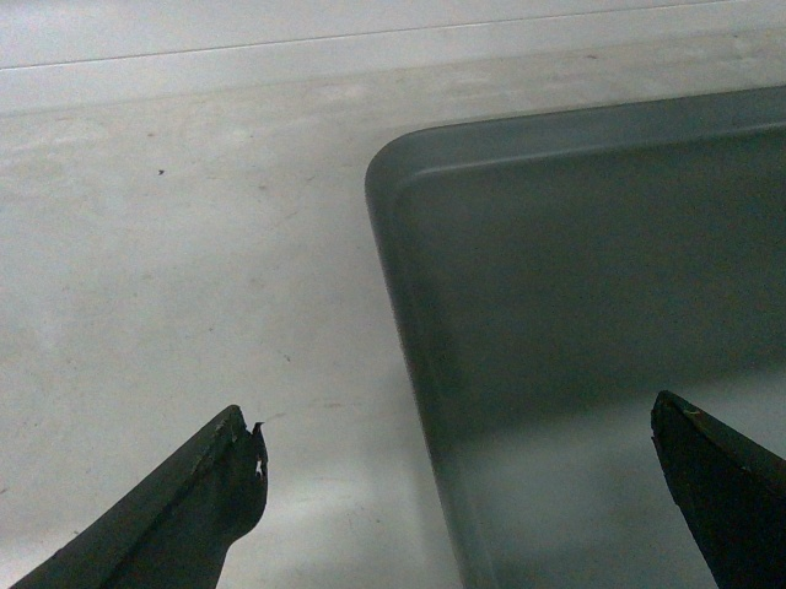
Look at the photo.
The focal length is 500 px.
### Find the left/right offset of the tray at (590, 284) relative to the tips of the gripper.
Right 2.4 inches

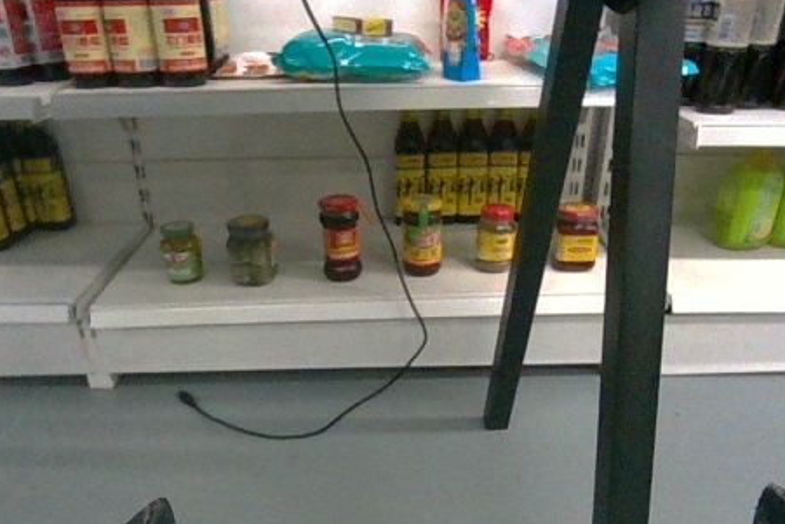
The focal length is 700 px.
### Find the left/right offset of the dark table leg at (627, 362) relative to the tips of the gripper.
Right 6.0 inches

